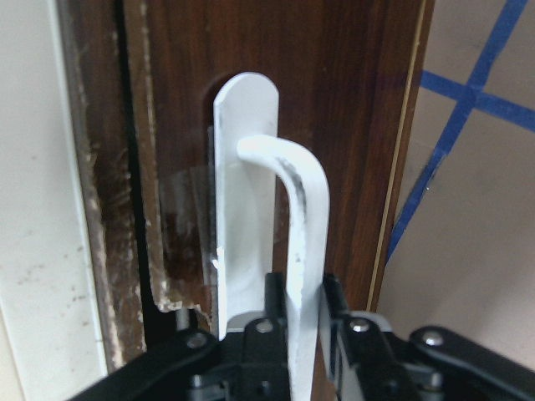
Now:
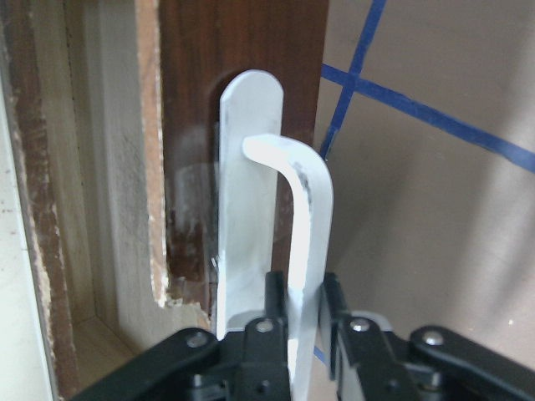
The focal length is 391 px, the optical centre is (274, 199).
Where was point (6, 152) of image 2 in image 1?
[78, 224]
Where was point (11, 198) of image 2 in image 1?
[84, 281]
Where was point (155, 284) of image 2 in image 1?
moved
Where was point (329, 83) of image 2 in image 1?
[437, 96]
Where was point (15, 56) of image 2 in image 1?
[94, 98]
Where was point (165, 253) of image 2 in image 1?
moved
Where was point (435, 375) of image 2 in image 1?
on the gripper
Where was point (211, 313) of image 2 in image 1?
moved
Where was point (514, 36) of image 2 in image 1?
out of view
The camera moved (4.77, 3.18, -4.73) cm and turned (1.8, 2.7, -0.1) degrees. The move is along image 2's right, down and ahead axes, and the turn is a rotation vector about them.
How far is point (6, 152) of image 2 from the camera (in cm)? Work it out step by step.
Match in image 1: (78, 224)
Lens distortion: small
Without the rotation = (78, 224) rotated by (-1.8, -2.7, 0.1) degrees = (54, 237)
Disparity in y = 237 - 152 = 85 px
Pixels from centre = 237 - 199 = 38 px
Depth = (focal length * move down - pixels from centre * move ahead) / disparity = (391 * 3.18 - 38 * (-4.73)) / 85 = (1243.38 - (-179.74)) / 85 = 1423.12 / 85 = 16.7 cm
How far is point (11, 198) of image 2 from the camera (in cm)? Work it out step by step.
Match in image 1: (84, 281)
Lens distortion: small
Without the rotation = (84, 281) rotated by (-1.8, -2.7, 0.1) degrees = (59, 296)
Disparity in y = 296 - 198 = 98 px
Pixels from centre = 296 - 199 = 97 px
Depth = (focal length * move down - pixels from centre * move ahead) / disparity = (391 * 3.18 - 97 * (-4.73)) / 98 = (1243.38 - (-458.81)) / 98 = 1702.19 / 98 = 17.4 cm
